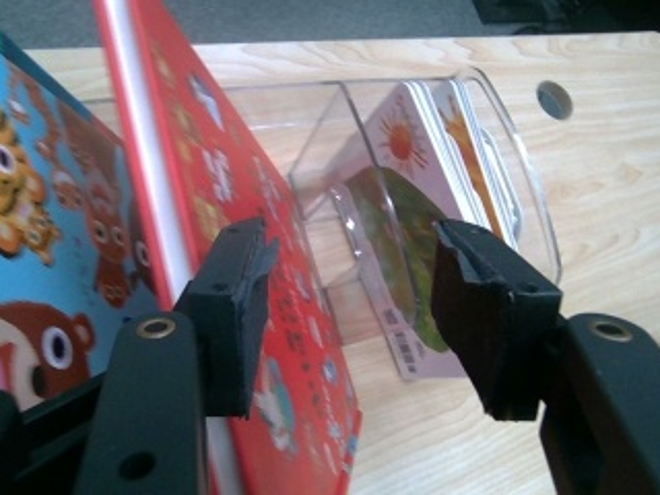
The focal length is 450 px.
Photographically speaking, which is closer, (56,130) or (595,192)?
(56,130)

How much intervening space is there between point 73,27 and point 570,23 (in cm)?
161.5

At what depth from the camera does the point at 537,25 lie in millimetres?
1624

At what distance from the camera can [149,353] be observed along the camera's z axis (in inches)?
2.46

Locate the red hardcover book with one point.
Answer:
[232, 207]

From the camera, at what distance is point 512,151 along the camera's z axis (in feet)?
0.853

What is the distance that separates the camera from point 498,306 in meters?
0.079

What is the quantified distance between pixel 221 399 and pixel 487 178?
0.731 ft

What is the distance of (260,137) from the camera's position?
1.221ft

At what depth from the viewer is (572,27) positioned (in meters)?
1.610

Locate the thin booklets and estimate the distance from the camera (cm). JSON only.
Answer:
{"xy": [407, 174], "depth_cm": 28.1}

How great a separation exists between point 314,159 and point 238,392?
273 mm

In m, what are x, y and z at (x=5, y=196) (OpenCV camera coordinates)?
(-0.086, -0.013, 0.113)

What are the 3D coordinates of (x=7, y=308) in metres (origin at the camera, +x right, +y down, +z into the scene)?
(-0.078, 0.015, 0.104)

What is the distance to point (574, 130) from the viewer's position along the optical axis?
0.507 m

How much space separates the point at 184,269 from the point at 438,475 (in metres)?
0.321

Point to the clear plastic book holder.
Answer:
(498, 155)

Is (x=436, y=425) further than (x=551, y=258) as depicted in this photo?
Yes

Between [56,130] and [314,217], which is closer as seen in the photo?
[56,130]

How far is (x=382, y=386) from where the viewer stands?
1.136 ft
